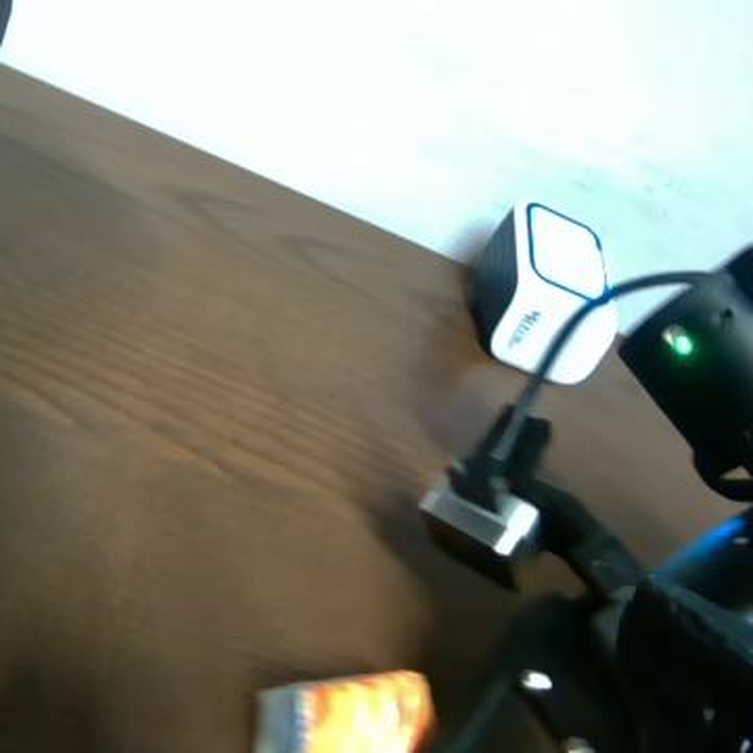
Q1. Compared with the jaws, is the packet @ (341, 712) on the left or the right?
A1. right

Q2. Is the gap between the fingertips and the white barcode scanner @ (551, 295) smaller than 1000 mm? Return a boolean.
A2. true

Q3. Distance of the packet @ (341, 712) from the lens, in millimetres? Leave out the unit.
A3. 215

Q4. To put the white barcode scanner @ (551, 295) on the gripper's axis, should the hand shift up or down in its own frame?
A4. down

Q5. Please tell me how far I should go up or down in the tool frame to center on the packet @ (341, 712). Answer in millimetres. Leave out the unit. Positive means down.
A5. 118

